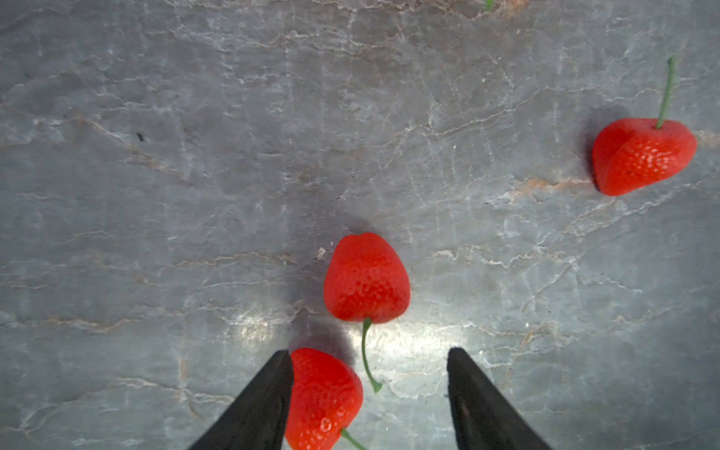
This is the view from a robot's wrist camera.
Operator: Figure out the three-component gripper-frame offset to the red strawberry near [643, 150]. (Unit: cm) Use a full sentence.
Robot: From the current fingertip position, the red strawberry near [643, 150] is reached by moving 14.9 cm to the right, 5.9 cm up and 7.0 cm forward.
